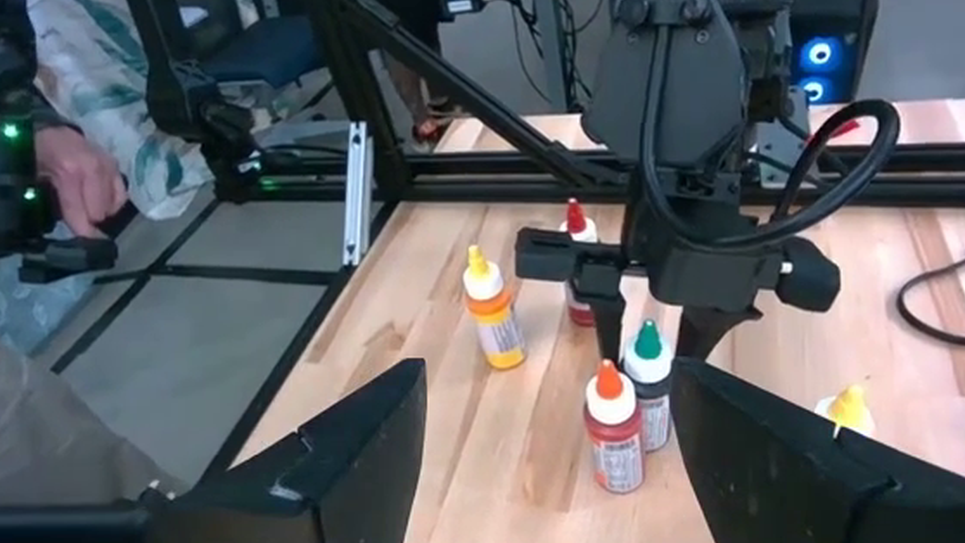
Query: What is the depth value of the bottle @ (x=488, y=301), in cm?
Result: About 41.4 centimeters from the camera.
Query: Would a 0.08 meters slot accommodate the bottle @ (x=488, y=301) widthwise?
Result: Yes
